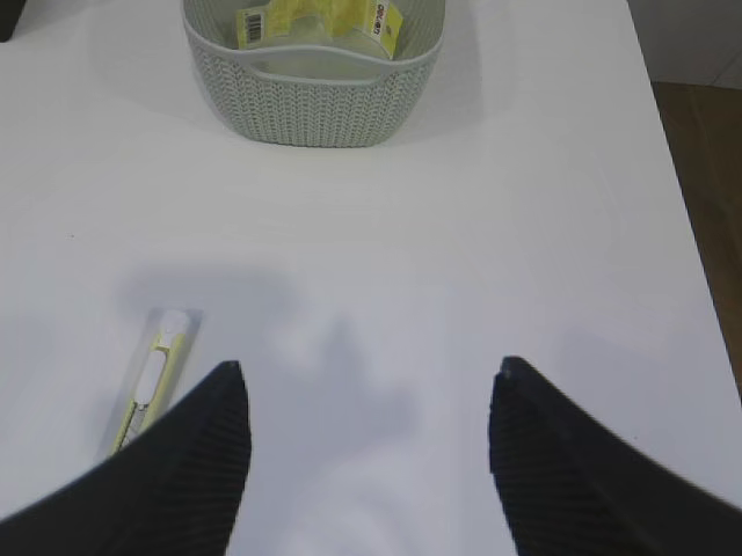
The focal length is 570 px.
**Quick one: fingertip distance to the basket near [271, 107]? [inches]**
9.9 inches.

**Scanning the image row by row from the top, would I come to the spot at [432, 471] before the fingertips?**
No.

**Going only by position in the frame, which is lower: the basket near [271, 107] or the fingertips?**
The fingertips.

